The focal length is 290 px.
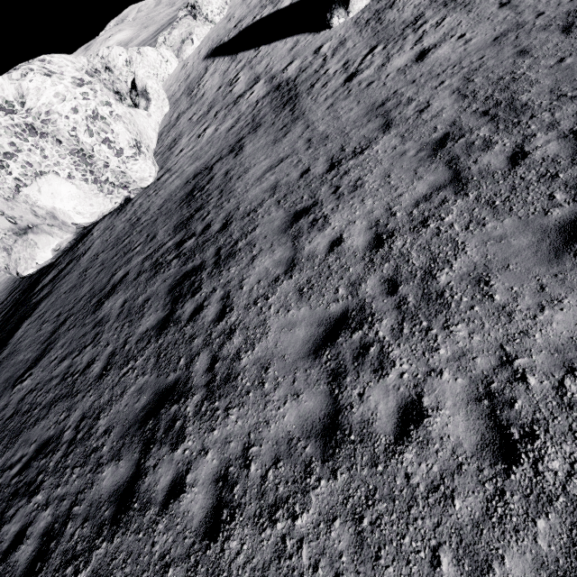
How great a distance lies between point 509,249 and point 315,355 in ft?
12.4

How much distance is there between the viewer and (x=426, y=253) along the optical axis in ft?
18.2

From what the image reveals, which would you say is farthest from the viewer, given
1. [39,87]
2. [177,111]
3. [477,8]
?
[177,111]

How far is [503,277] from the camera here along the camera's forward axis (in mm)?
4617

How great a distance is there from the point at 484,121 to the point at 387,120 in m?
3.09

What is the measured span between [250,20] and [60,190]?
77.8 feet

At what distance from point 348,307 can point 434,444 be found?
2.60m

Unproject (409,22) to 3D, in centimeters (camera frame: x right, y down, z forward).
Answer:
(583, -1280, 1386)

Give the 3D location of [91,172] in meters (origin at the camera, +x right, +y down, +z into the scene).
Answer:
(-10.96, -6.44, 16.05)

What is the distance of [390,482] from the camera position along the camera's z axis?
12.0 ft

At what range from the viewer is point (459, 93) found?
28.1 ft

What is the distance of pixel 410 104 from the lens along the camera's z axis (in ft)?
31.0

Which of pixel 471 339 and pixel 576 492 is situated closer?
pixel 576 492

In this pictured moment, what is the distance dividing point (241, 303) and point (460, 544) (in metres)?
5.61

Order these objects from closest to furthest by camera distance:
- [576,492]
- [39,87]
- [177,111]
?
1. [576,492]
2. [39,87]
3. [177,111]

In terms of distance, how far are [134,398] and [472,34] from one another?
16.1 metres

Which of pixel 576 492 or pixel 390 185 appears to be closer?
pixel 576 492

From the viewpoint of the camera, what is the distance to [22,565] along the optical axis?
547 centimetres

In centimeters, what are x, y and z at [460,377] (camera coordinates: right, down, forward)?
(240, 124, 403)

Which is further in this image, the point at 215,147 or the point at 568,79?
the point at 215,147

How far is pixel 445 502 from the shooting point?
3326 mm

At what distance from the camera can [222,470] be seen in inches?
188

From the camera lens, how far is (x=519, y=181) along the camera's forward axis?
563 cm
